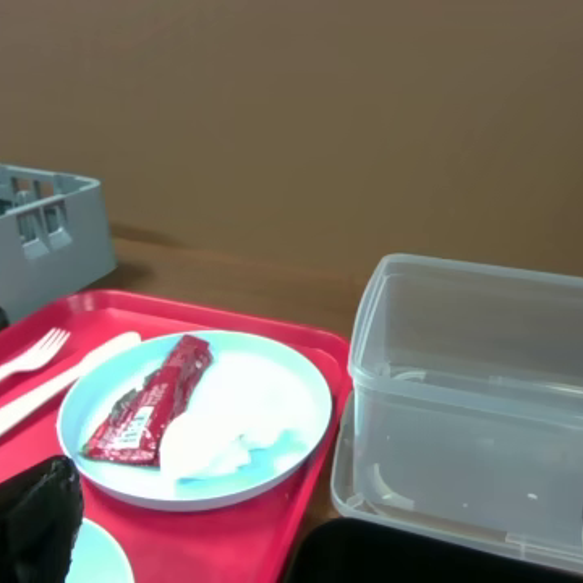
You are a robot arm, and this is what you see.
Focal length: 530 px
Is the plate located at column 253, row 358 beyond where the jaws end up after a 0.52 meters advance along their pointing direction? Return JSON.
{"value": false}
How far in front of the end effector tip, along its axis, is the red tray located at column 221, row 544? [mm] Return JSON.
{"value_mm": 130}
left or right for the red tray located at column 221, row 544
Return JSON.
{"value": "left"}
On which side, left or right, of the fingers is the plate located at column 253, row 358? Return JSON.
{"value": "left"}
